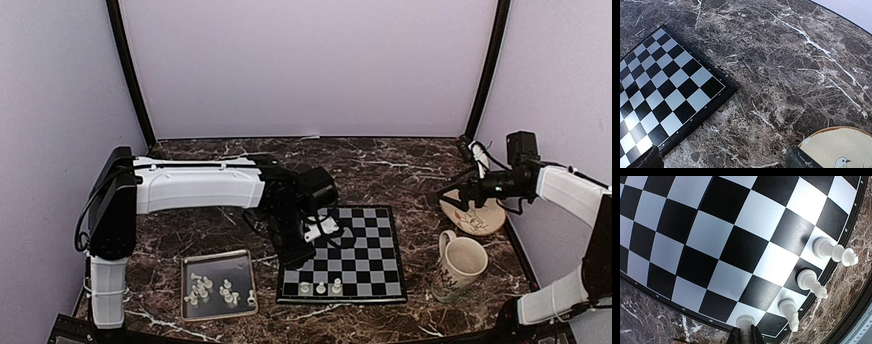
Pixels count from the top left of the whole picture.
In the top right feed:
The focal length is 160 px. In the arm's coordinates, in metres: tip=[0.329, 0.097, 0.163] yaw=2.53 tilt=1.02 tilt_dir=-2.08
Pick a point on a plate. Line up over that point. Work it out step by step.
Plate: pixel (842, 160)
Going straight down, the gripper lands at: (740, 162)
Offset right in the image ≈ 0.158 m
Offset up in the image ≈ -0.020 m
Image right, in the arm's axes = (cos(yaw), sin(yaw)) = (cos(2.53), sin(2.53)) = (-0.819, 0.574)
Image up, in the arm's axes = (-sin(yaw), cos(yaw)) = (-0.574, -0.819)
Move = offset right · image right + offset up · image up = 0.158 · (-0.819, 0.574) + (-0.020) · (-0.574, -0.819) = (-0.118, 0.107) m
Target = tip + move = (0.329, 0.097) + (-0.118, 0.107) = (0.211, 0.204) m
Length of the move = √((-0.118)² + 0.107²) = 0.159 m
Lined up before the move (within 0.02 m)? 0.159 ≥ 0.02, so no
